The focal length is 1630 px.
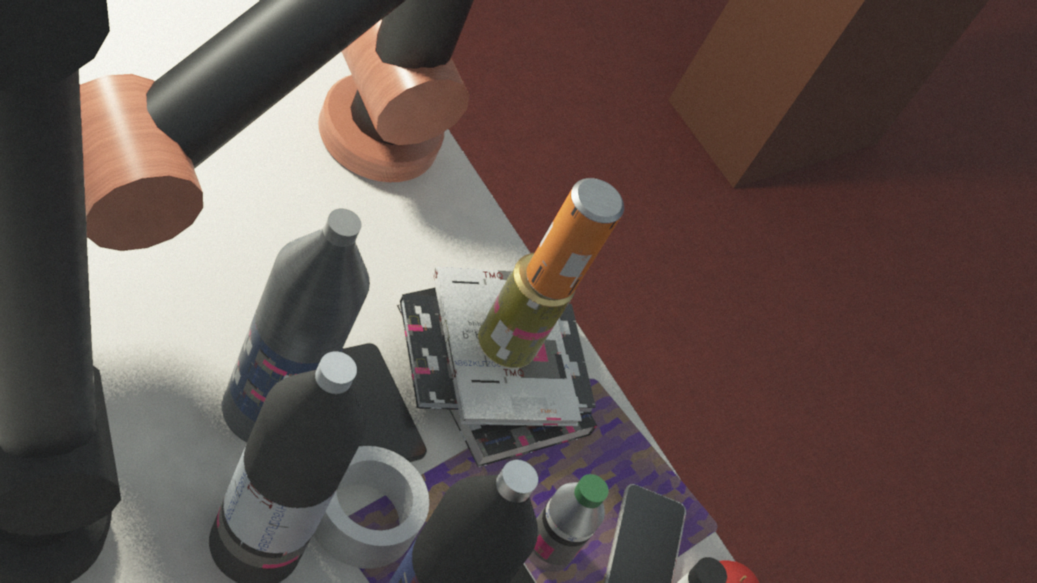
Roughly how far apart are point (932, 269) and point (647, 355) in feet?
2.36

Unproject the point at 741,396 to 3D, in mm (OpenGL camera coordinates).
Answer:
(389, -183, -2844)

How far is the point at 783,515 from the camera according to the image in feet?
8.93

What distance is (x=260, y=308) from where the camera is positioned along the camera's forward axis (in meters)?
1.48

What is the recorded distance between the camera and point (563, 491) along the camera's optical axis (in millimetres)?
1576

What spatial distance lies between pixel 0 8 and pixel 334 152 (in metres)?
0.98

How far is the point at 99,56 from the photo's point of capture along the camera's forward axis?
182.6 centimetres

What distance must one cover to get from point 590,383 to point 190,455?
1.423ft

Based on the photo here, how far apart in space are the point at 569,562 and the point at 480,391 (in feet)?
0.64

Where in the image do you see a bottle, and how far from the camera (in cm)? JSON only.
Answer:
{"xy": [288, 473], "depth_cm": 135.7}

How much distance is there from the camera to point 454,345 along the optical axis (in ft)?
5.58

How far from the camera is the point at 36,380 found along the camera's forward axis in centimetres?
120.7

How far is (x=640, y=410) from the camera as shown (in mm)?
2749

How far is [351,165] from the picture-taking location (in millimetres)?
1843

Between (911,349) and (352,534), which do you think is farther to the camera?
(911,349)

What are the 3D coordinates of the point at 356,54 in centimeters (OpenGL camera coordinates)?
(-17.8, 26.0, -179.4)

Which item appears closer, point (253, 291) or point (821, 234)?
point (253, 291)

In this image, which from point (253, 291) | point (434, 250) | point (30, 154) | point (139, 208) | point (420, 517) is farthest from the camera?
point (434, 250)
